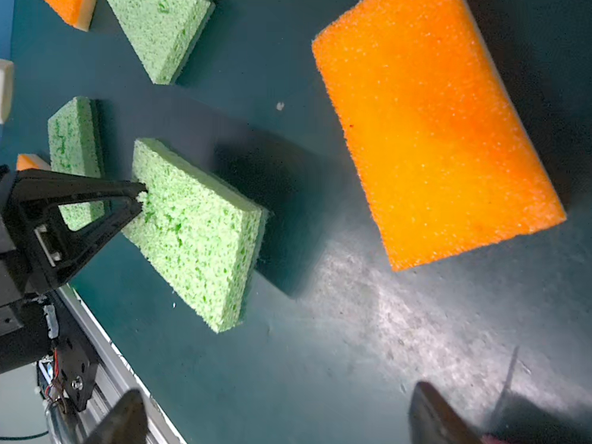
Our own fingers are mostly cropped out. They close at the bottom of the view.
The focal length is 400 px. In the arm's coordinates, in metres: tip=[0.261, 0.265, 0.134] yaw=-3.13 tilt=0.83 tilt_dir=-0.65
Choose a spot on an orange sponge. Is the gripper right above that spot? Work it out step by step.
Orange sponge: at (454, 179)
Where the gripper would land: (436, 291)
Error right in the image ≈ 0.014 m
Error up in the image ≈ 0.050 m
Image right, in the arm's axes = (cos(yaw), sin(yaw)) = (cos(-3.13), sin(-3.13)) = (-1.000, -0.012)
Image up, in the arm's axes = (-sin(yaw), cos(yaw)) = (0.012, -1.000)
Move = error right × image right + error up × image up = 0.014 × (-1.000, -0.012) + 0.050 × (0.012, -1.000) = (-0.013, -0.050) m
Goal = tip + move = (0.261, 0.265) + (-0.013, -0.050) = (0.248, 0.215) m
Length of the move = √((-0.013)² + (-0.050)²) = 0.052 m
Lined up (within 0.02 m)? 0.052 ≥ 0.02, so no
